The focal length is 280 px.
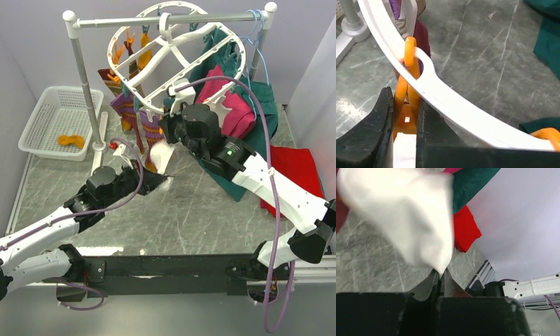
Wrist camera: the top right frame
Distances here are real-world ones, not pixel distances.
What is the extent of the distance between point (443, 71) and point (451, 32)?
0.298ft

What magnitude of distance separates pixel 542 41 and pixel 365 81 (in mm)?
358

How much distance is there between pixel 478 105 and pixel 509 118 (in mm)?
58

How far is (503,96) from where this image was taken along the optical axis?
53.4cm

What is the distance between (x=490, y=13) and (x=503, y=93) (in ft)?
0.591

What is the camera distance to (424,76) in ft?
0.363

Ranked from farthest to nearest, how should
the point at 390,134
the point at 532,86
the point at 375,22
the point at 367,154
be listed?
the point at 532,86, the point at 375,22, the point at 390,134, the point at 367,154

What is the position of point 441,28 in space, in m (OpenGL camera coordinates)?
(-0.015, 0.117, -0.582)

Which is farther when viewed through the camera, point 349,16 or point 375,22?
point 349,16

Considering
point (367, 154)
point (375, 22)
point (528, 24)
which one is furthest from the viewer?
point (528, 24)

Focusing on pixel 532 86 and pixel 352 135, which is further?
pixel 532 86

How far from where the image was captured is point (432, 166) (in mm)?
33

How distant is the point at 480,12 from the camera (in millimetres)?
603

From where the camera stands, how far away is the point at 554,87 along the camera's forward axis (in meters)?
0.545

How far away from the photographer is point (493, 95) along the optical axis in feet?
1.751

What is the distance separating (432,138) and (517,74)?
48.9 centimetres

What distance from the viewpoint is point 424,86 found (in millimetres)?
109

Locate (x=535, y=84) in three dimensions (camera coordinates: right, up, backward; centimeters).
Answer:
(16.4, 0.0, -54.6)

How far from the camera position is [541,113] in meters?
0.526

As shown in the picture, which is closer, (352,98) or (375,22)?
(375,22)

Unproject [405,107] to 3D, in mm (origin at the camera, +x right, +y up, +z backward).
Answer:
(-19, -10, -126)

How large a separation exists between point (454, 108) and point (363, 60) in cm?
47.7

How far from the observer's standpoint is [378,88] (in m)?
0.526
